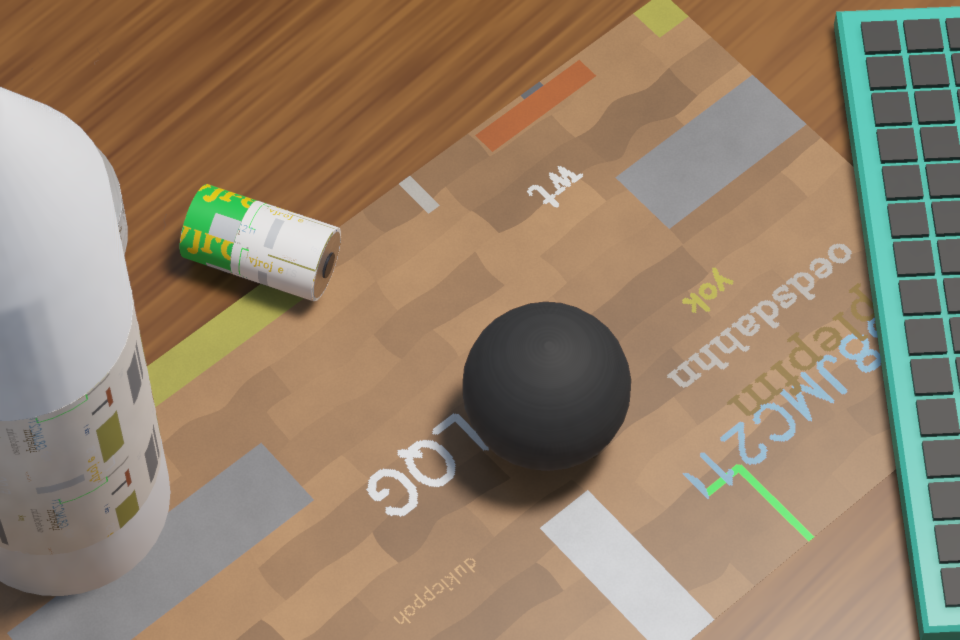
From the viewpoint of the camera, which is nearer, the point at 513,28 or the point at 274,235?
the point at 274,235

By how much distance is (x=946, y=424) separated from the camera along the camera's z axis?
1.18 metres

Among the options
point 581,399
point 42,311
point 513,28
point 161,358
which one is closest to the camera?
point 42,311

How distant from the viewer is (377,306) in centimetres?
122.0

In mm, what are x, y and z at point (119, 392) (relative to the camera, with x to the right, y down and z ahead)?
(-132, 27, 1048)

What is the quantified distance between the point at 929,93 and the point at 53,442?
0.44 m

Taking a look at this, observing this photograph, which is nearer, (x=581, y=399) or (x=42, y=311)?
(x=42, y=311)

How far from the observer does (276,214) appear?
1.21 meters

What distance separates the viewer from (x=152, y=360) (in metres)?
1.21

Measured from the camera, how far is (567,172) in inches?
49.34

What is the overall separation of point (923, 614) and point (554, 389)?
173mm

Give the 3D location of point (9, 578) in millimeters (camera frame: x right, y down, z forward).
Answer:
(-189, 104, 1148)

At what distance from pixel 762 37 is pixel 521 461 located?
25.6 centimetres

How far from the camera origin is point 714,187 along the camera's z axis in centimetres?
125.0

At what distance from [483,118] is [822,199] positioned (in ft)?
0.50

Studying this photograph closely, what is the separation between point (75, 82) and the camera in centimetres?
127.5

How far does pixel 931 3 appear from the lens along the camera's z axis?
1.30m
